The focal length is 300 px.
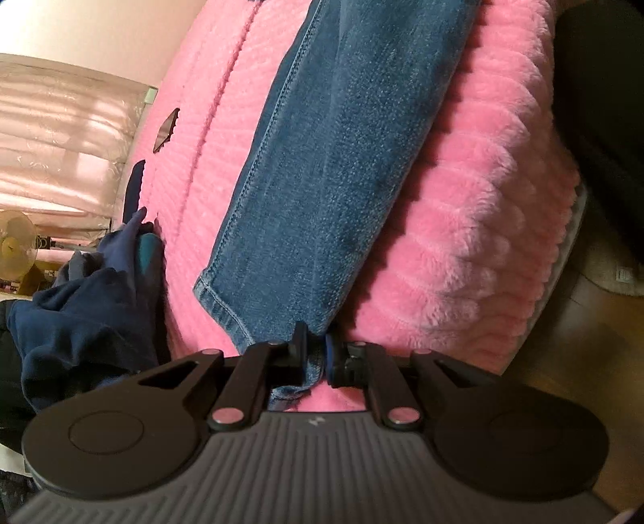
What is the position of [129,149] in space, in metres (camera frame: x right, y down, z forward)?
(-1.251, -0.730, 1.632)

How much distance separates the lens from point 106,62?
87.9 cm

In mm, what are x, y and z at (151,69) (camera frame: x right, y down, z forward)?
(-765, -875, 1027)

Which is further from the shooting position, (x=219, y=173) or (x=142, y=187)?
(x=142, y=187)

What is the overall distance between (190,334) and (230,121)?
242 mm

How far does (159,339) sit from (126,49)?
134.6cm

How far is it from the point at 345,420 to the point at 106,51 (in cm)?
156.6

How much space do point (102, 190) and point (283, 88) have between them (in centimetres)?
208.0

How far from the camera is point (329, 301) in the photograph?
0.133 meters

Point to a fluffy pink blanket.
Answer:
(475, 225)

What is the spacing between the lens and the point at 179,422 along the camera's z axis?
56mm

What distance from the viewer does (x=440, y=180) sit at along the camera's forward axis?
0.115 meters

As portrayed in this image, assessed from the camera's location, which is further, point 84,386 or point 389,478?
point 84,386

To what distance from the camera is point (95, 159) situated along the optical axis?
1.526 metres

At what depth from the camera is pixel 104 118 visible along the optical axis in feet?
4.677

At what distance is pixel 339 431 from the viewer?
6.0 cm

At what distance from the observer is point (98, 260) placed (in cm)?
38.1

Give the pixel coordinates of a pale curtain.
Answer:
(60,133)

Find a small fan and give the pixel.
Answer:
(16, 246)
